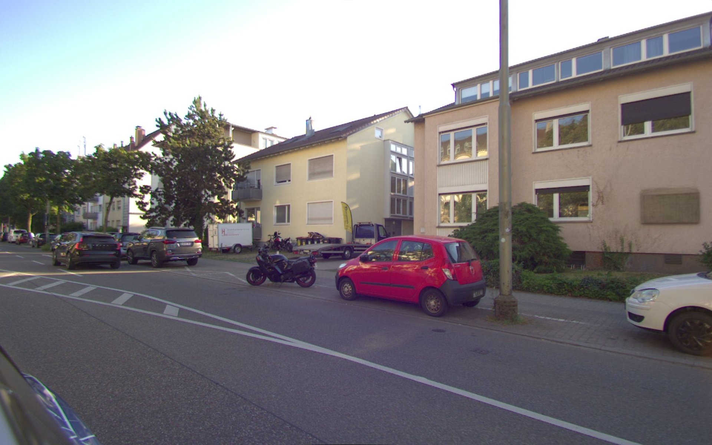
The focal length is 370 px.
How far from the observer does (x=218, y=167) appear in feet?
81.3

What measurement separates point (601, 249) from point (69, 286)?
18.5 meters

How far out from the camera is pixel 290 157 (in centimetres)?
2853

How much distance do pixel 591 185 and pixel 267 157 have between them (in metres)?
22.3

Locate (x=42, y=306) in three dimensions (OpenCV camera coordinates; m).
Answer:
(-6.12, 1.64, 7.35)

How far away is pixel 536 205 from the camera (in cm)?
1508

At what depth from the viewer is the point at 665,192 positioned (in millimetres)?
16888

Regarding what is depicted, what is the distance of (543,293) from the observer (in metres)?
9.68

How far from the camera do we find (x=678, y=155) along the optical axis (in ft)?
44.3

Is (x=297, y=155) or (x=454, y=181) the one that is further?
(x=297, y=155)

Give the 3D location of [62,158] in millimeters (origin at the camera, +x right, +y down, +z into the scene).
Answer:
(-24190, -5142, 31032)

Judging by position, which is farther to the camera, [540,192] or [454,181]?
[454,181]

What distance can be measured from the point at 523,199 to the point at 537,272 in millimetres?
4292

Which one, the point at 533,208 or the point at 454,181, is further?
the point at 454,181

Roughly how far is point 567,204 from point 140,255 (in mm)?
22323

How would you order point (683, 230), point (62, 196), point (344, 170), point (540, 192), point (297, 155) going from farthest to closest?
1. point (62, 196)
2. point (297, 155)
3. point (344, 170)
4. point (540, 192)
5. point (683, 230)

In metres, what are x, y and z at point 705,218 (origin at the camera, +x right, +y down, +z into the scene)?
(12.46, -0.11, 13.00)

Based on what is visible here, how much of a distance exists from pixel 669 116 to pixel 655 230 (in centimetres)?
417

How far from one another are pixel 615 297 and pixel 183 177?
24.2 metres

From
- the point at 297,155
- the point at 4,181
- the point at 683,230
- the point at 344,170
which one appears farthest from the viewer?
the point at 4,181

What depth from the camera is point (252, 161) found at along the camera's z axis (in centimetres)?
3157

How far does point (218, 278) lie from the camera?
44.1ft

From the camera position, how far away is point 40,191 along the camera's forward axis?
30.4 m
